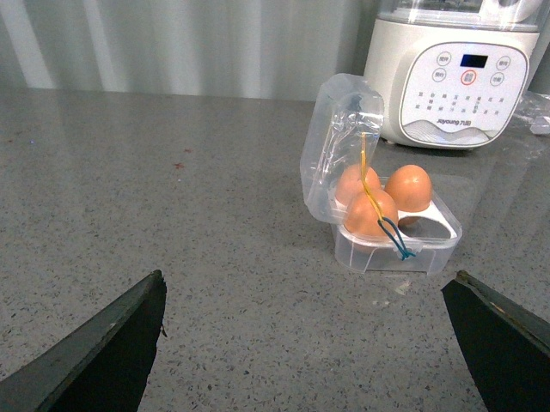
Checking: how far is the white kitchen appliance at 451,77 from my camera right now?
Roughly 42.9 cm

I need to know which is nearer the camera, the spot at 274,299 or the spot at 186,88.
The spot at 274,299

Which one is closer up, the spot at 536,246 or the spot at 276,122?
The spot at 536,246

